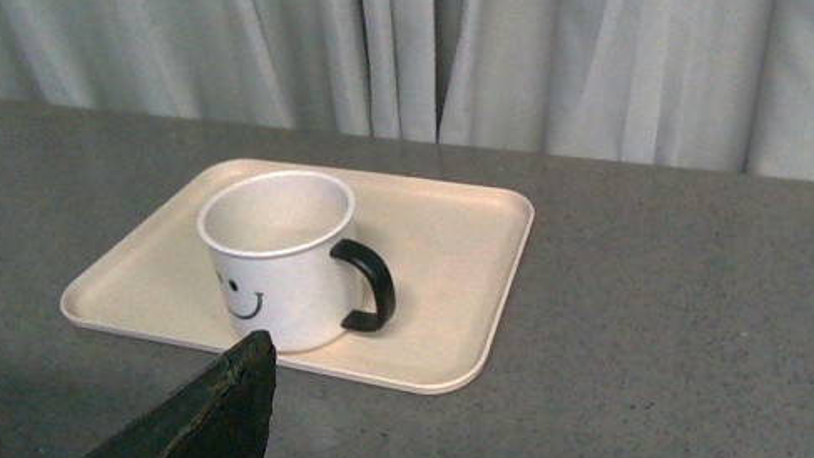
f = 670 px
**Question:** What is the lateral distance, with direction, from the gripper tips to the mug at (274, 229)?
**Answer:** left by 0.160 m

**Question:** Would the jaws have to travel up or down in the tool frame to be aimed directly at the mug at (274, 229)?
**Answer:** down

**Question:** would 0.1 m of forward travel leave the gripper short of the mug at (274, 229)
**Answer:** yes

